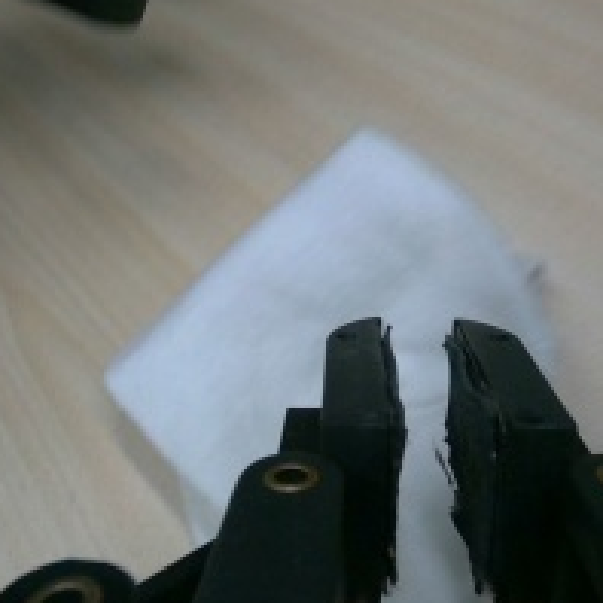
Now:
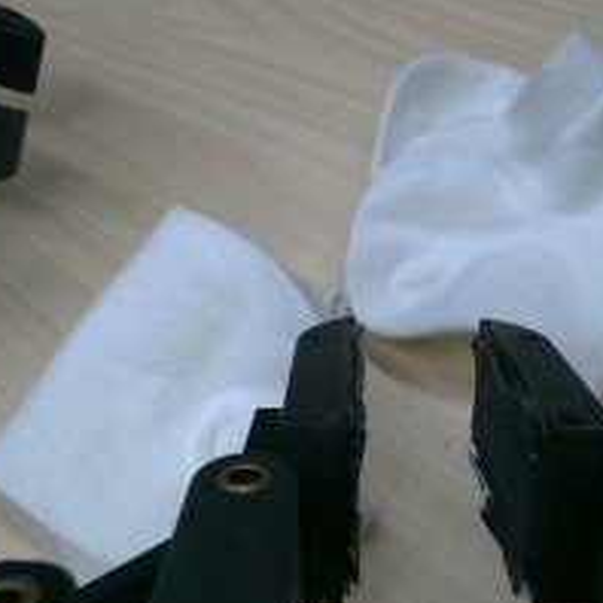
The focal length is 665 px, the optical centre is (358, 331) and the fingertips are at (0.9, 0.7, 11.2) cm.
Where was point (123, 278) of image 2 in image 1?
[288, 207]
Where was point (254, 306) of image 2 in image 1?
[444, 264]
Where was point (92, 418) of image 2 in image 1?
[238, 354]
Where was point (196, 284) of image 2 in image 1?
[378, 226]
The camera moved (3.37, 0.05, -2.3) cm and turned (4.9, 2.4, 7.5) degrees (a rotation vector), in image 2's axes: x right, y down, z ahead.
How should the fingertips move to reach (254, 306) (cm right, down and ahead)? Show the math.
Same point in image 1: (444, 264)
Lens distortion: small
With the camera's turn undone = (444, 264) rotated by (-4.9, -2.4, -7.5) degrees = (410, 312)
Disparity in x = 410 - 254 = 156 px
Pixels from centre = 410 - 358 = 52 px
Depth = (focal length · move right - pixels from centre · move ahead) / disparity = (665 · 3.37 - 52 · (-2.3)) / 156 = (2241.05 - (-119.6)) / 156 = 2360.65 / 156 = 15.1 cm
Right of the camera = (x - centre x) · depth / focal length = (254 - 358) · 15.1 / 665 = -2.4 cm
Down from the camera = (y - centre y) · depth / focal length = (306 - 331) · 15.1 / 665 = -0.6 cm
Offset = (right, down, depth) - fingertips = (-2.4, -0.6, 15.1) - (0.9, 0.7, 11.2) = (-3.3, -1.3, 3.9) cm
Between the fingers? no
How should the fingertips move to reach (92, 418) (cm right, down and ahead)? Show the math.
Same point in image 1: (238, 354)
Lens distortion: small
With the camera's turn undone = (238, 354) rotated by (-4.9, -2.4, -7.5) degrees = (216, 429)
Disparity in x = 216 - 92 = 124 px
Pixels from centre = 216 - 358 = -142 px
Depth = (focal length · move right - pixels from centre · move ahead) / disparity = (665 · 3.37 - (-142) · (-2.3)) / 124 = (2241.05 - 326.6) / 124 = 1914.45 / 124 = 15.4 cm
Right of the camera = (x - centre x) · depth / focal length = (92 - 358) · 15.4 / 665 = -6.2 cm
Down from the camera = (y - centre y) · depth / focal length = (418 - 331) · 15.4 / 665 = 2.0 cm
Offset = (right, down, depth) - fingertips = (-6.2, 2.0, 15.4) - (0.9, 0.7, 11.2) = (-7.1, 1.3, 4.2) cm
Between the fingers? no
